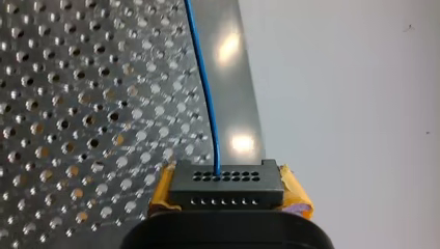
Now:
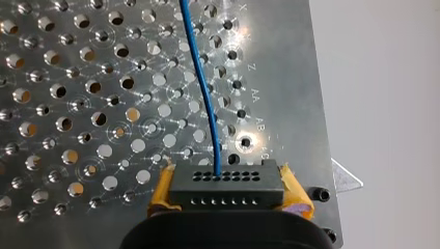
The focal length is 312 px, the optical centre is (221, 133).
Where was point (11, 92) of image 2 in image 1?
[35, 149]
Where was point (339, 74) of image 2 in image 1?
[281, 121]
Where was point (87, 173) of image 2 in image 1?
[90, 205]
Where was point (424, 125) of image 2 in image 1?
[351, 157]
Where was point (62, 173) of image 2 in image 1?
[72, 206]
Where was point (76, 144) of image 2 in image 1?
[81, 184]
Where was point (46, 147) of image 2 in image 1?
[60, 187]
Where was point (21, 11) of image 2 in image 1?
[41, 91]
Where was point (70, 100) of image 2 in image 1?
[77, 152]
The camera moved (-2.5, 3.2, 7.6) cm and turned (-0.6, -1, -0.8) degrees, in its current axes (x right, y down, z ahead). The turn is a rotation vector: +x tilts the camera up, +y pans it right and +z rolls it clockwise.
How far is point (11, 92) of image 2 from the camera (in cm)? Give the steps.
Match in image 1: (35, 149)
Lens distortion: small
Corrected for the turn = (35, 149) rotated by (0.6, 1, 0.8) degrees = (42, 143)
Parallax in y = 143 - 92 = 51 px
Pixels from centre = 143 - 133 = 10 px
Depth = (focal length * move down - pixels from centre * move ahead) / parallax = (312 * 3.2 - 10 * 7.6) / 51 = (998.4 - 76) / 51 = 922.4 / 51 = 18.1 cm
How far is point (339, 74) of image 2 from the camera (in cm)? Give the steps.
Match in image 1: (281, 121)
Lens distortion: small
Corrected for the turn = (281, 121) rotated by (0.6, 1, 0.8) degrees = (287, 119)
Parallax in x = 287 - 339 = -52 px
Pixels from centre = 287 - 221 = 66 px
Depth = (focal length * move right - pixels from centre * move ahead) / parallax = (312 * (-2.5) - 66 * 7.6) / (-52) = (-780 - 501.6) / (-52) = -1281.6 / (-52) = 24.6 cm
